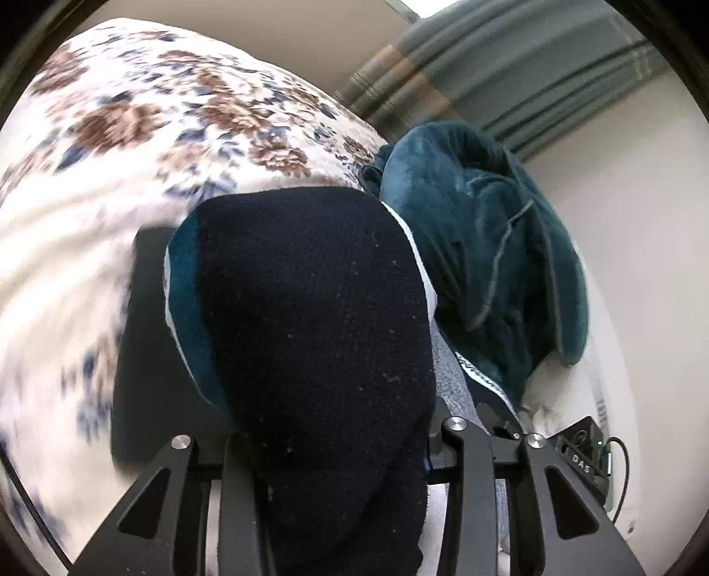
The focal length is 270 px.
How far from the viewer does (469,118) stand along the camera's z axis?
0.95m

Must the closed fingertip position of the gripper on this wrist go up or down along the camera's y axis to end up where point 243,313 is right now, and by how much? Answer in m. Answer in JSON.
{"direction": "up", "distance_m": 0.031}

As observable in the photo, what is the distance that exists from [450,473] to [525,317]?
0.70 metres

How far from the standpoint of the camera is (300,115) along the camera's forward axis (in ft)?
1.79

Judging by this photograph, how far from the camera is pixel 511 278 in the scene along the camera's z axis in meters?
0.55

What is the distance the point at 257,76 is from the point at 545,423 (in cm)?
128.4

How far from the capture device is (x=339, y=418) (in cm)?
6.1

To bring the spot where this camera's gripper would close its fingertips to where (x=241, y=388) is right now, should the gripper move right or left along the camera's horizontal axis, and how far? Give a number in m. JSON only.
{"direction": "left", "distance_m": 0.029}

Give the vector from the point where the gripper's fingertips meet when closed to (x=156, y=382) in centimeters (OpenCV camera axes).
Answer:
(-16.7, 3.4, 4.1)

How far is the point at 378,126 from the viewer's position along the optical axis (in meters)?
0.99

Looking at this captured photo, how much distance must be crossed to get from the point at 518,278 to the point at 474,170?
0.30 m

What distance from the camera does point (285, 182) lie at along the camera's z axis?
0.42m

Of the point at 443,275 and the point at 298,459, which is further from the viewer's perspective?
the point at 443,275

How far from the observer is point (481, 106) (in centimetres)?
88.2

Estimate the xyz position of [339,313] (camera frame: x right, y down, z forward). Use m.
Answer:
(-0.005, 0.004, 0.069)

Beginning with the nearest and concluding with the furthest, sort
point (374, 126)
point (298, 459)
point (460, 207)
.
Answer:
1. point (298, 459)
2. point (460, 207)
3. point (374, 126)

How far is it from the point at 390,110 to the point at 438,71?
0.28m

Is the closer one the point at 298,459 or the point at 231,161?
the point at 298,459

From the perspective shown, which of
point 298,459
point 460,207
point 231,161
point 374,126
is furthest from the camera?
point 374,126

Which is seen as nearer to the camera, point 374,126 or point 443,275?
point 443,275

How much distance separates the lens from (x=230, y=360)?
63 millimetres

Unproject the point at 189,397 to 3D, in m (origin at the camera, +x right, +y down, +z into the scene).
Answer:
(-0.144, 0.084, 0.189)

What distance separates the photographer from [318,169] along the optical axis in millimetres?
504

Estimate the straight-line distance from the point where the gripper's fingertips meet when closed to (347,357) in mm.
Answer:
67

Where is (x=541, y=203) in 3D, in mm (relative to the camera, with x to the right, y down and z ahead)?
(515, -269, 609)

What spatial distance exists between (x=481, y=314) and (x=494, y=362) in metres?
0.14

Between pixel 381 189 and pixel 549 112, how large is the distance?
3.305ft
